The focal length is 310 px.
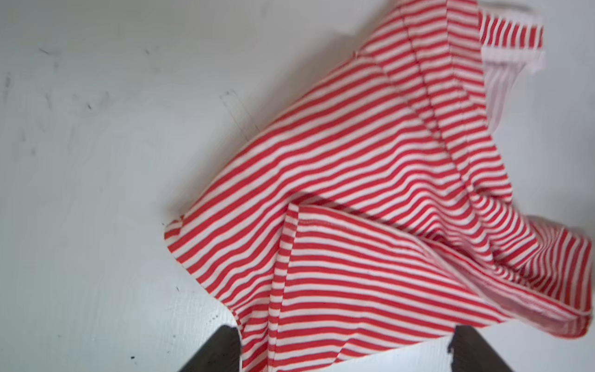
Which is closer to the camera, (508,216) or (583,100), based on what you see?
(508,216)

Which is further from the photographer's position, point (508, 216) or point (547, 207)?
point (547, 207)

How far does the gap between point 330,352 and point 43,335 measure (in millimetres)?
207

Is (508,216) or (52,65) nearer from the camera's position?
(52,65)

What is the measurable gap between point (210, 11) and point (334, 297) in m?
0.24

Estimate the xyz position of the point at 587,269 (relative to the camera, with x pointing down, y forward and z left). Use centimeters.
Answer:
(8.4, 28.8, -30.8)

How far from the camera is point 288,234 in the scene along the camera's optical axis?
0.824 feet

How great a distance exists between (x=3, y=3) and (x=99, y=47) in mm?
58

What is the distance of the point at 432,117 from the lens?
25.0 centimetres

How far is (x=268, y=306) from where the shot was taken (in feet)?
0.85

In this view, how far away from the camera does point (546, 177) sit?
0.30 metres

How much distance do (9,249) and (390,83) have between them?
0.29 meters

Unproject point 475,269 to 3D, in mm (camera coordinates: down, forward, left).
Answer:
(74, 274, -170)

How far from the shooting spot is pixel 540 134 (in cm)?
29.4

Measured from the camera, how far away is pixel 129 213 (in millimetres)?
254

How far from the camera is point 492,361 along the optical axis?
7.3 cm

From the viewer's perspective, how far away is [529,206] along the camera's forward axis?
0.981ft

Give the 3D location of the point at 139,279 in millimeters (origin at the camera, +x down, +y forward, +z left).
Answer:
(64, 259, 114)

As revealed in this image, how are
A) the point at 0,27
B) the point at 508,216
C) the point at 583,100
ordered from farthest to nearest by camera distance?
the point at 583,100 → the point at 508,216 → the point at 0,27

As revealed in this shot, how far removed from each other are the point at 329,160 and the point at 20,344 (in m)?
0.24

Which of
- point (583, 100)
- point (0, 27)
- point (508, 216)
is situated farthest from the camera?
point (583, 100)

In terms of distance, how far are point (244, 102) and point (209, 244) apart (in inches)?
4.15

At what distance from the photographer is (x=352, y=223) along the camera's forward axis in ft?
0.84
